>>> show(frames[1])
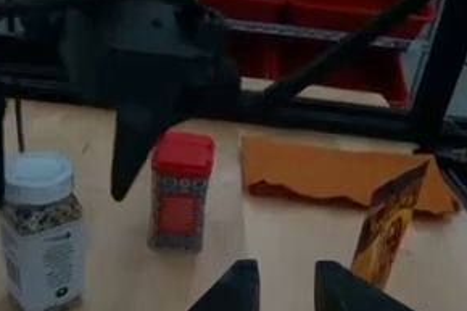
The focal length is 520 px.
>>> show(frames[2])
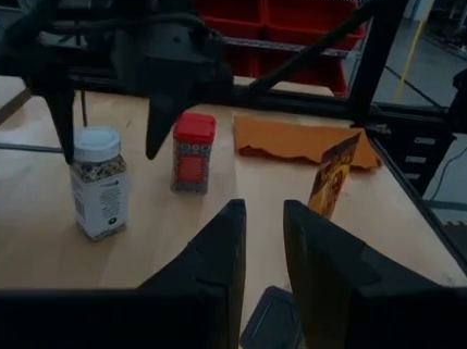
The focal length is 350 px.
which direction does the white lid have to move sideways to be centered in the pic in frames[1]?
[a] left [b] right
b
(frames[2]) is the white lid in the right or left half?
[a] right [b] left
b
